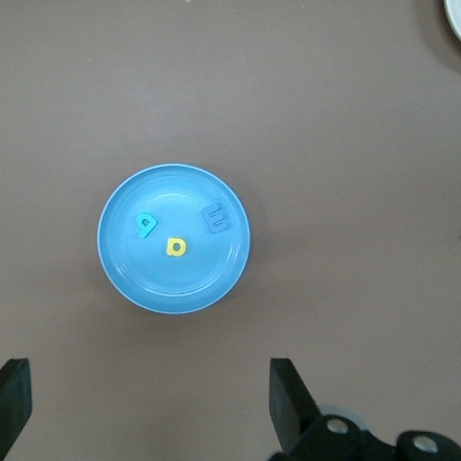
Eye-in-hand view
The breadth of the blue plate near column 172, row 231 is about 19.7 cm.
